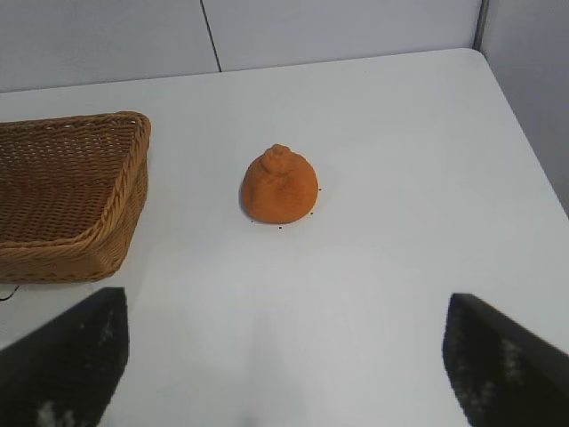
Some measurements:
* **the surface at (x=124, y=201) observed depth:** 42 cm
* **depth at the fruit at (x=280, y=187):** 46 cm
* **the surface at (x=260, y=390) depth (from camera):** 36 cm
* **the surface at (x=136, y=265) camera range:** 46 cm
* **the surface at (x=229, y=400) observed depth:** 36 cm
